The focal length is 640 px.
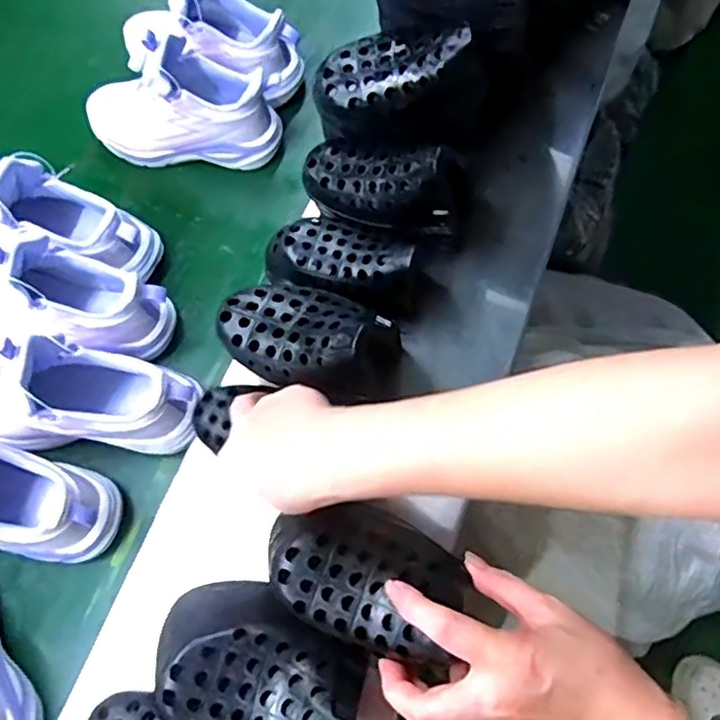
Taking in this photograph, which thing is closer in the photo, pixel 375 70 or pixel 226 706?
pixel 226 706

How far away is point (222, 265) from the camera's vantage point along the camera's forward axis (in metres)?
0.642

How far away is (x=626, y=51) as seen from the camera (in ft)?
3.902

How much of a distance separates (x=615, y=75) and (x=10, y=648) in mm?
1274

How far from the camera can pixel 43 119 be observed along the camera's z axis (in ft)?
2.326

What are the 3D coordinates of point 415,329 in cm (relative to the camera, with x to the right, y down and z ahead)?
(4.9, -2.6, 56.6)

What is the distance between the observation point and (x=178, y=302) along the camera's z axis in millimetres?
632

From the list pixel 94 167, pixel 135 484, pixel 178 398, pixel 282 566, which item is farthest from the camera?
pixel 94 167

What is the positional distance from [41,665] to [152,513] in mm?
143

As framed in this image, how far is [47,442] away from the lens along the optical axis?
1.856ft

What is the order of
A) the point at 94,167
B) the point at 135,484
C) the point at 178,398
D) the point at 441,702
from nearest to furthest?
the point at 441,702 → the point at 178,398 → the point at 135,484 → the point at 94,167

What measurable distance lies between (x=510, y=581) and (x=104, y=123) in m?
0.594

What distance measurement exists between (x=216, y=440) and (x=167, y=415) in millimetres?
59

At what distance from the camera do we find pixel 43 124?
710 mm

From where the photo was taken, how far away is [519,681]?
1.080ft

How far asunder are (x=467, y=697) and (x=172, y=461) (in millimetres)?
348

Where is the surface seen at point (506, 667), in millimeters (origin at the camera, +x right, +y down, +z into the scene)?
(75, 158, 329)

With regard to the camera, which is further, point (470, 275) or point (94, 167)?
point (94, 167)

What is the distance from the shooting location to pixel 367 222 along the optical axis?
21.28 inches

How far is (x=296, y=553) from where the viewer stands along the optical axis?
0.384 meters

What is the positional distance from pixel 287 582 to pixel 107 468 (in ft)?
0.895

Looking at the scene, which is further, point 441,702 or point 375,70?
point 375,70

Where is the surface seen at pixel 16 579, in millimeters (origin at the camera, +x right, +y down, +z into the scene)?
(-292, 186, 547)
